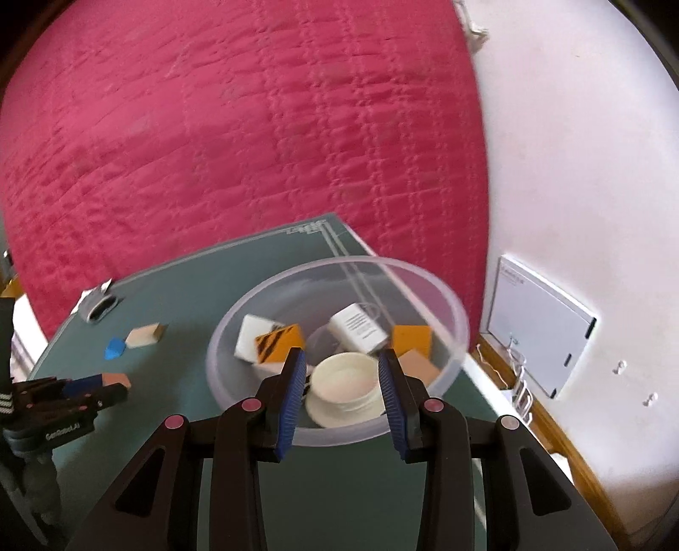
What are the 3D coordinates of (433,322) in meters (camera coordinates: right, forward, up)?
(0.091, 0.244, -0.035)

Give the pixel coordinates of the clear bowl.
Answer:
(456, 322)

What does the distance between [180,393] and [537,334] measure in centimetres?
88.1

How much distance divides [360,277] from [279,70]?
1.723 ft

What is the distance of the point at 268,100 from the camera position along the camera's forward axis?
46.4cm

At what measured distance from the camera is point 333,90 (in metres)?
0.483

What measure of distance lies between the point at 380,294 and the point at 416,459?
23.9cm

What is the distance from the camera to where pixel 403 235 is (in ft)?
2.236

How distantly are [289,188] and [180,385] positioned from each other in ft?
1.603

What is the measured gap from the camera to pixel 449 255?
0.752 m

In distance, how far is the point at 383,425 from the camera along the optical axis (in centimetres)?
13.1

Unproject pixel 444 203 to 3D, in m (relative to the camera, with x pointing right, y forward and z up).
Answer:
(0.295, 0.670, 0.236)

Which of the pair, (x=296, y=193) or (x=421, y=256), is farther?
(x=421, y=256)

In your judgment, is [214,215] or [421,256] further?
[421,256]

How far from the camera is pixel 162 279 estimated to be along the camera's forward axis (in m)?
0.469

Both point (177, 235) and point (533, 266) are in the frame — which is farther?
point (533, 266)

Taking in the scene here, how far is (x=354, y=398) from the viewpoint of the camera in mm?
158

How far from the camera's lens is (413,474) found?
0.424 feet
